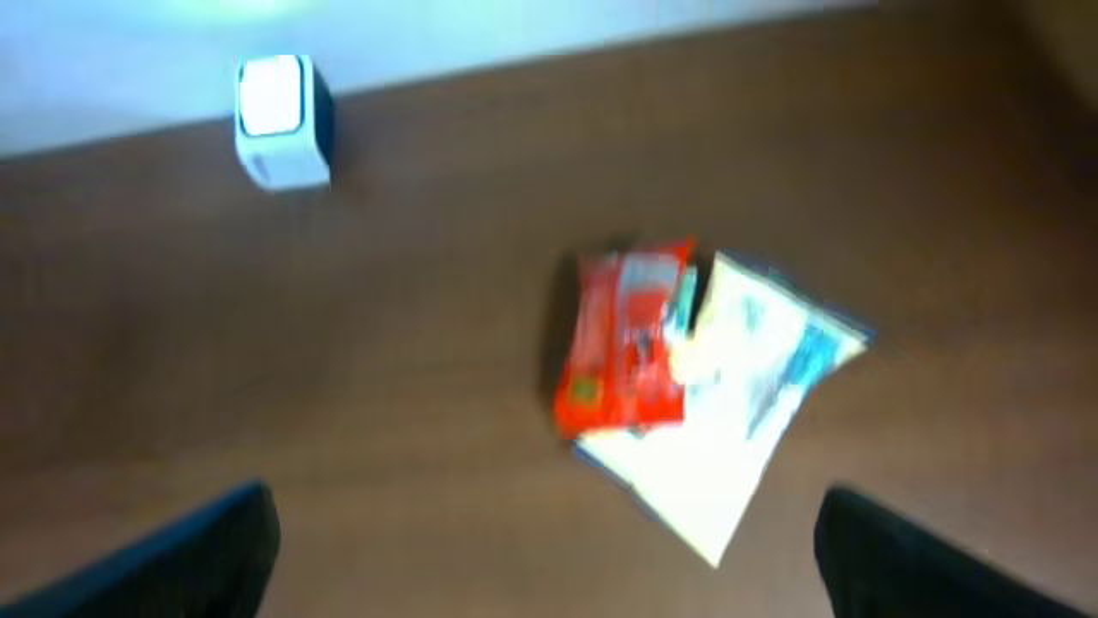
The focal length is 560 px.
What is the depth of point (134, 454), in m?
0.515
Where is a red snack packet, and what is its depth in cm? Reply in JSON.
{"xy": [620, 392], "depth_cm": 40.8}
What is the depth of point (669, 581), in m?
0.416
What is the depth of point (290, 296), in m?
0.570
